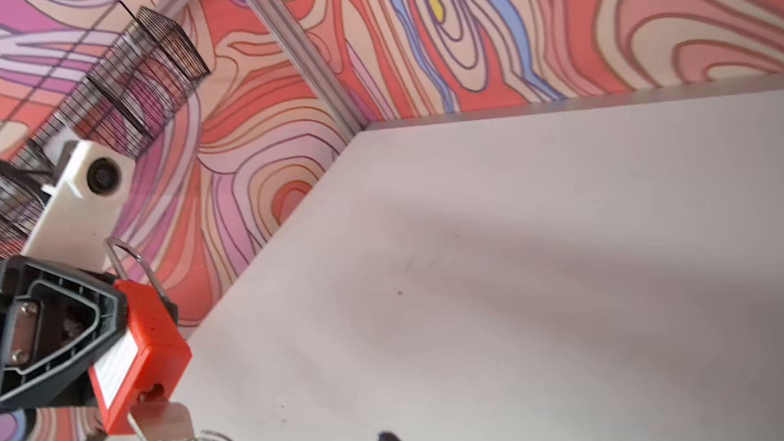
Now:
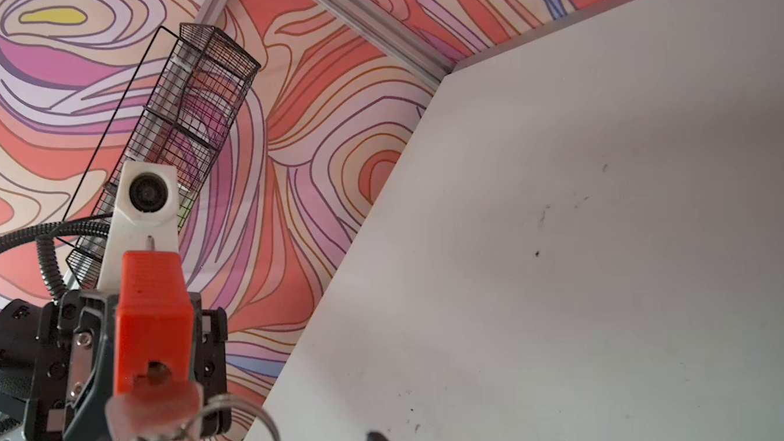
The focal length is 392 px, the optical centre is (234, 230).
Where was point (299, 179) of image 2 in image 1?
[221, 186]
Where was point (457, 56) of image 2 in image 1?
[372, 118]
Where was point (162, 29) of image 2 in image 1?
[120, 4]
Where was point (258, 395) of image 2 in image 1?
hidden
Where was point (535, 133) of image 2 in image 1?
[416, 197]
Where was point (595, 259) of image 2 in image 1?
[438, 302]
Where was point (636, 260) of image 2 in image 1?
[462, 307]
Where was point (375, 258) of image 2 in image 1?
[274, 273]
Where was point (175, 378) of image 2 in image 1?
on the gripper
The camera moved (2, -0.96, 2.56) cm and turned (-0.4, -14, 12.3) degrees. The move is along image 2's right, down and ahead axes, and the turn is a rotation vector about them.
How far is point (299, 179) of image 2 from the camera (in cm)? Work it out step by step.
In image 1: (221, 186)
Lens distortion: small
Corrected for the turn = (221, 186) rotated by (0.4, 14, -12.3) degrees = (308, 176)
Shift in x = 308 − 299 = 9 px, too small to triangulate
Depth by eye ≈ 68.7 cm
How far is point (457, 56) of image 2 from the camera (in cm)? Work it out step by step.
In image 1: (372, 118)
Lens distortion: small, but non-square pixels can throw off triangulation
Depth by eye ≈ 63.4 cm
